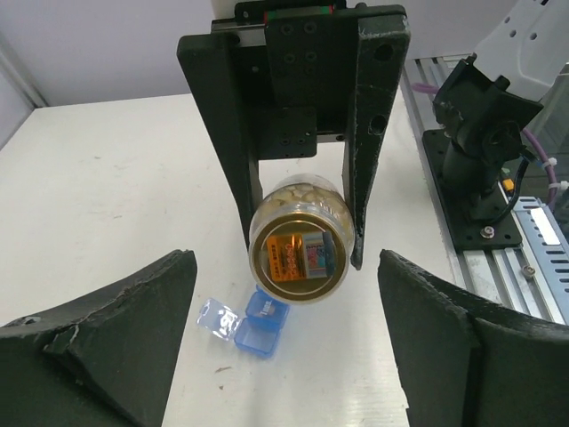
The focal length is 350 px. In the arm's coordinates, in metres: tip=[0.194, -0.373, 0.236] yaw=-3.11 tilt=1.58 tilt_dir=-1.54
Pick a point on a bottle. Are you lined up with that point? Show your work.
Bottle: pixel (300, 231)
Spot straight below the gripper: (285, 259)
Offset right in the picture: about 0.009 m
Offset up in the picture: about 0.000 m
Picture right, in the arm's axes = (cos(yaw), sin(yaw)) = (cos(-3.11), sin(-3.11)) = (-1.000, -0.032)
Picture up, in the arm's axes = (-sin(yaw), cos(yaw)) = (0.032, -1.000)
Move = offset right * picture right + offset up * picture up = 0.009 * (-1.000, -0.032) + 0.000 * (0.032, -1.000) = (-0.009, 0.000) m
Target = tip + move = (0.194, -0.373) + (-0.009, 0.000) = (0.185, -0.373) m
Distance to move = sqrt((-0.009)^2 + 0.000^2) = 0.009 m
Lined up (within 0.02 m)? 0.009 < 0.02, so yes
